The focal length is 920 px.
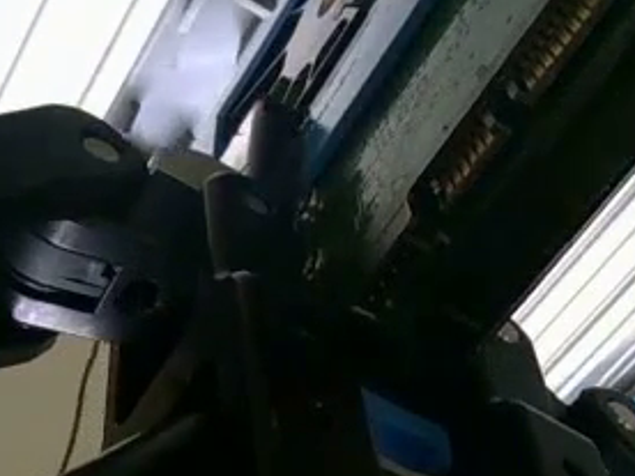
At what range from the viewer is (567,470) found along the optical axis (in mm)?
98

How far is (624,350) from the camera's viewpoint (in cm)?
58.4

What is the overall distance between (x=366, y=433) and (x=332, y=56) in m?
0.084

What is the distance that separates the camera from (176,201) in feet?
0.394

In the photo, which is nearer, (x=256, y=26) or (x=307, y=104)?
(x=307, y=104)

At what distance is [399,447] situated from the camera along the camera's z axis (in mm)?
109

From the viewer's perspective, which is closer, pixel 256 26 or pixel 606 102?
pixel 606 102

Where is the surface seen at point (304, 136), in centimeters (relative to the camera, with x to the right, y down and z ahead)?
(-0.2, -1.6, 14.8)

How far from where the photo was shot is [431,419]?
0.116m

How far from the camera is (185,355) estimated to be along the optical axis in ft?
0.338

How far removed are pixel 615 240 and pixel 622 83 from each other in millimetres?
462

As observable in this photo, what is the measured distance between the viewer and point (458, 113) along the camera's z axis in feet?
0.355

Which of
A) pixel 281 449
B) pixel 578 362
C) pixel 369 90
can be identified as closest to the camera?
pixel 281 449

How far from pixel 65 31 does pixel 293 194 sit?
385 mm

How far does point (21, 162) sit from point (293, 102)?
0.071 m

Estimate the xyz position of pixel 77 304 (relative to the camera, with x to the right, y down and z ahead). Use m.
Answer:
(-0.029, 0.008, 0.109)

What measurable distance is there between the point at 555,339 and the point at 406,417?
48.9cm

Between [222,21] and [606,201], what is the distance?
1.248ft

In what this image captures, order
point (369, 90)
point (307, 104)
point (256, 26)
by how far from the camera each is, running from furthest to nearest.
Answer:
point (256, 26), point (307, 104), point (369, 90)

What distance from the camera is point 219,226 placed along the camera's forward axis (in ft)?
0.373

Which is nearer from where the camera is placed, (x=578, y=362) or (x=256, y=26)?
(x=256, y=26)

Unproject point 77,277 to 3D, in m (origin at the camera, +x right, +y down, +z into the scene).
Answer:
(-0.029, 0.005, 0.108)

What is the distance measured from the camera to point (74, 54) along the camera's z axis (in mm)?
487
